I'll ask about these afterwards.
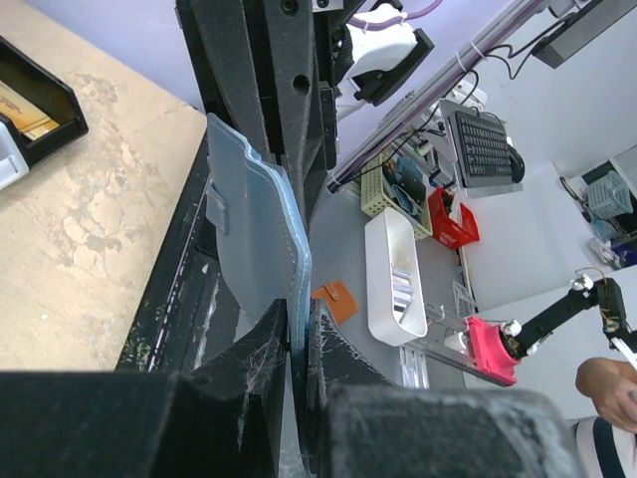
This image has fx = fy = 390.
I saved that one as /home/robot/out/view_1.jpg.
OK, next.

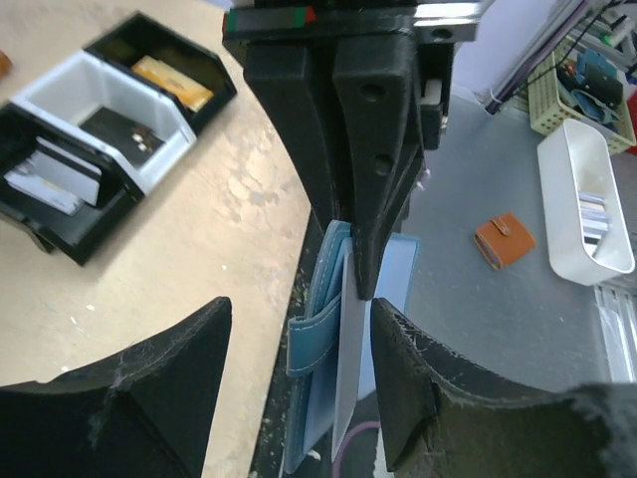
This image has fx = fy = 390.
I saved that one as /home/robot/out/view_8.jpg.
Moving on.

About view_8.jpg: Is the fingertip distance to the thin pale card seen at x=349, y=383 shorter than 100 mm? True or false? true
